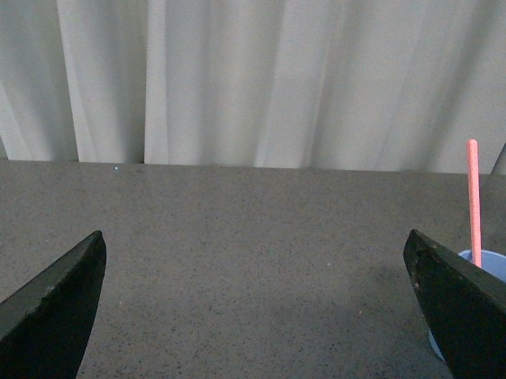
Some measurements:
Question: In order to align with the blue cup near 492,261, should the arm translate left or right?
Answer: right

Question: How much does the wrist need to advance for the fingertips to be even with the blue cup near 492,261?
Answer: 6.9 inches

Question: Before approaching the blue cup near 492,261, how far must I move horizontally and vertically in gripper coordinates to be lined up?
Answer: 10.1 inches right / 7.1 inches down

